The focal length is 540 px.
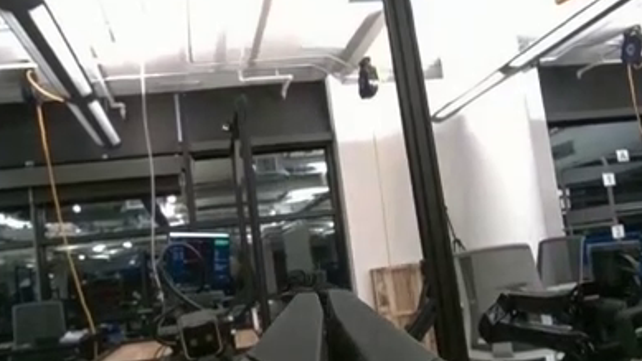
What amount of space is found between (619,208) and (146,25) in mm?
4296

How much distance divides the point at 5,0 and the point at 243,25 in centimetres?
211.9

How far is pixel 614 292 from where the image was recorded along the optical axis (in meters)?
0.846

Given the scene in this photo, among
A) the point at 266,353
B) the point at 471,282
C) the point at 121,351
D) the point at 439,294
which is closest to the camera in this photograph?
the point at 266,353

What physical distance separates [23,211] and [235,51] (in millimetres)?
2410

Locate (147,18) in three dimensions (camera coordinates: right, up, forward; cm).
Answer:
(-123.7, 114.4, 380.2)

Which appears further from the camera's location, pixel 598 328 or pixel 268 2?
pixel 268 2

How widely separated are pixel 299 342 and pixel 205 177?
509.9 centimetres

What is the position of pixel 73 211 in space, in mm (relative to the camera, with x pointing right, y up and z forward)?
(-2286, -287, 4748)

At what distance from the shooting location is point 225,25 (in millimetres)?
4089

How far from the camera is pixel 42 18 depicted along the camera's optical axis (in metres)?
2.375

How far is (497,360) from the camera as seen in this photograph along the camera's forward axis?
10.279 feet

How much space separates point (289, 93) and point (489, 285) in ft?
9.767

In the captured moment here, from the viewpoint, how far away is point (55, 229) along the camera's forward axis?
467.8 centimetres

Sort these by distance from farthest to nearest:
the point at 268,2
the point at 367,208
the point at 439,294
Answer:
the point at 367,208, the point at 268,2, the point at 439,294

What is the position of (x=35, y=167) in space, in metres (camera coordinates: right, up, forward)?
(-2.653, 0.126, 4.775)

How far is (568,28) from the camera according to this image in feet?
10.622

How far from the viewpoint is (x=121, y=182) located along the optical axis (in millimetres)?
4878

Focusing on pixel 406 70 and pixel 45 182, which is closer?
pixel 406 70

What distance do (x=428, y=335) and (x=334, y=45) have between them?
166.36 inches

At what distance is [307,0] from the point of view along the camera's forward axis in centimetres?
399.9

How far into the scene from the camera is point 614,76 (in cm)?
554.5

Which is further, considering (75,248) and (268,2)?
(75,248)
